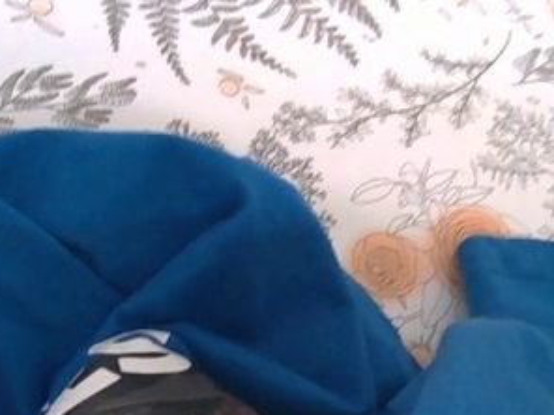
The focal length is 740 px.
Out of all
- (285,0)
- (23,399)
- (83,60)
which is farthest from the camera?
(285,0)

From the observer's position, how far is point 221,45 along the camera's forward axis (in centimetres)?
29.4

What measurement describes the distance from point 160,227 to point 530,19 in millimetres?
217

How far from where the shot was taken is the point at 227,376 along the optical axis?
22.5cm

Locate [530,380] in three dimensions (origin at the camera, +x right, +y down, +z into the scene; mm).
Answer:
(73, 50, 206)

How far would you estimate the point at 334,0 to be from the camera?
12.54 inches

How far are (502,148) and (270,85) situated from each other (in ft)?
0.340

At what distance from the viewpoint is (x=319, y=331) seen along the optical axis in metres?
0.236

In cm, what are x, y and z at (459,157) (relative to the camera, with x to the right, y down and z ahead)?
(7.6, -2.0, 30.7)

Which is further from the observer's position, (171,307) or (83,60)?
(83,60)

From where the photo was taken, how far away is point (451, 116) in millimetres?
314

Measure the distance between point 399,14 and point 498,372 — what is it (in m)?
0.180

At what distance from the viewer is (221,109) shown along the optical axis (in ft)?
0.931

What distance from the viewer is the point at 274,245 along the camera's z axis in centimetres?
22.5

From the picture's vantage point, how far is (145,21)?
28.9cm

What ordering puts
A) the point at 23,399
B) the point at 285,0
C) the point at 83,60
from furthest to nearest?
the point at 285,0 → the point at 83,60 → the point at 23,399

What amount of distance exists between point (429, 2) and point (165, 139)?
15.8cm

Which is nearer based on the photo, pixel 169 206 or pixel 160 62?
pixel 169 206

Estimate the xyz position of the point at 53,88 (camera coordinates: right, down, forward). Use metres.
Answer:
(-0.078, -0.041, 0.268)

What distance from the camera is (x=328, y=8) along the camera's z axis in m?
0.316

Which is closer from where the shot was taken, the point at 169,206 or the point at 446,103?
the point at 169,206

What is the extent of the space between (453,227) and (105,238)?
0.461 ft

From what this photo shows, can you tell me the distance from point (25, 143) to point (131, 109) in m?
0.051
